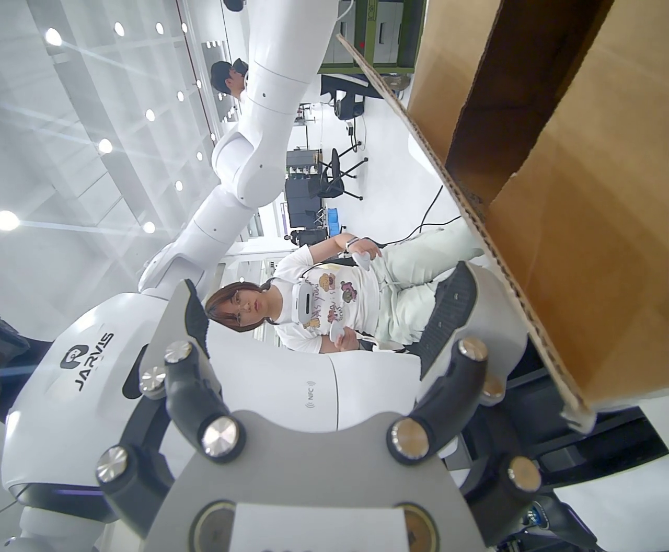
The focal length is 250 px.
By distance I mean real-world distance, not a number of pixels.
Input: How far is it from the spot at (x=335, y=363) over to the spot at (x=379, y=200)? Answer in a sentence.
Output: Measured point to point, the spot at (x=335, y=363) and the spot at (x=379, y=200) are 2.60 metres apart.
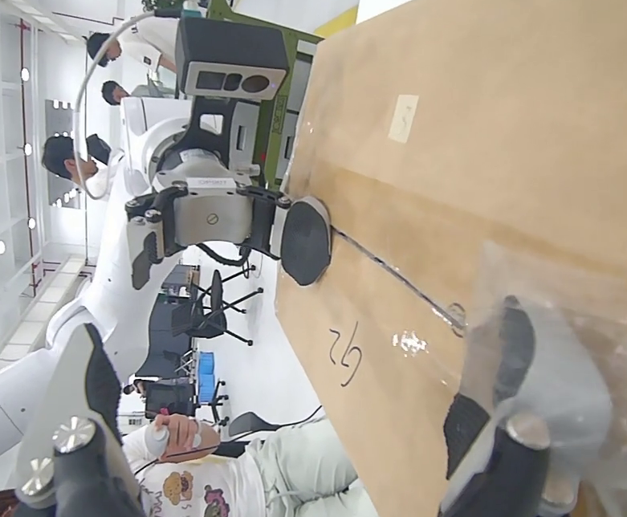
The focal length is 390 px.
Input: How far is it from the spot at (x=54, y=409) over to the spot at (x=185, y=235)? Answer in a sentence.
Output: Measured point to point, the spot at (x=54, y=409) and the spot at (x=185, y=235) are 0.20 metres apart.
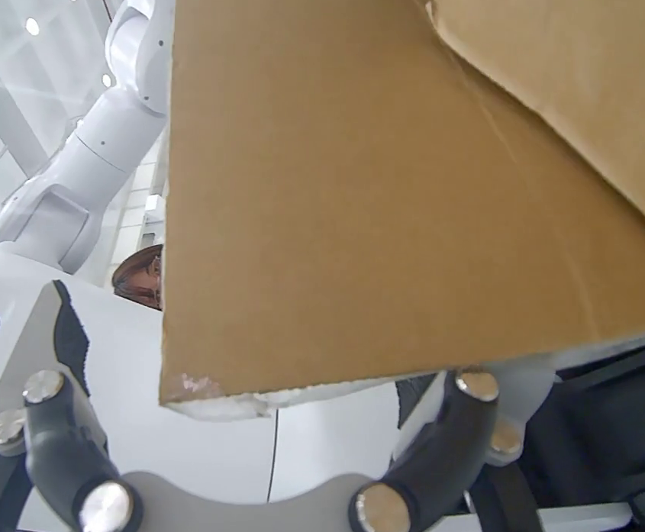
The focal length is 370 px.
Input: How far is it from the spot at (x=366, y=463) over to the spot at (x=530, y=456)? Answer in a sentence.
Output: Measured point to point, the spot at (x=366, y=463) and the spot at (x=530, y=456) are 0.43 metres apart.
